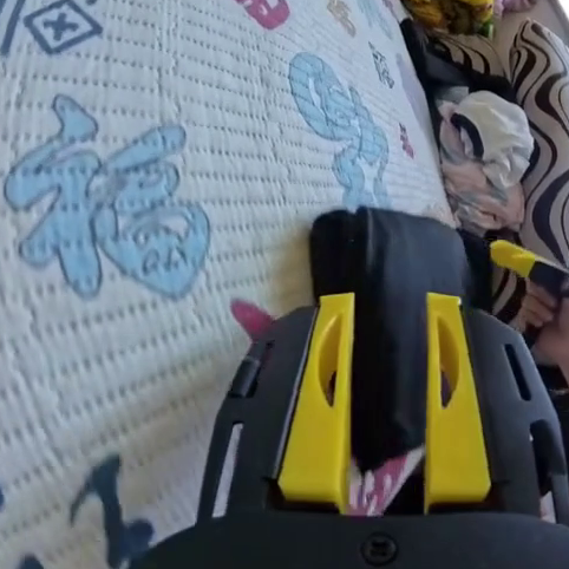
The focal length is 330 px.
what is distance of the point at (450, 26) to the camera
In cm, please. Number only. 81.2
What is the distance between the camera and the point at (292, 557)? In cm, please. Number only. 4.6
How much distance separates the camera from the point at (180, 431)? In cm, please. Number only. 12.8
I need to know: is the point at (524, 459) over 8.6 centimetres from the camera? Answer yes or no. no
Where along the depth axis is the point at (556, 137), counting from the camera? In cm, please. Number only. 51.6
